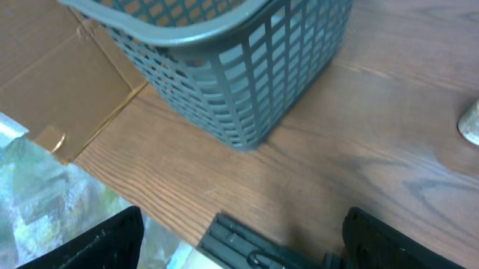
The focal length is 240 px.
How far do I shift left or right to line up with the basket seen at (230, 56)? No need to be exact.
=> That's 1cm left.
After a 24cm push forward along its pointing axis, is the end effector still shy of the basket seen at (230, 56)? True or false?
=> False
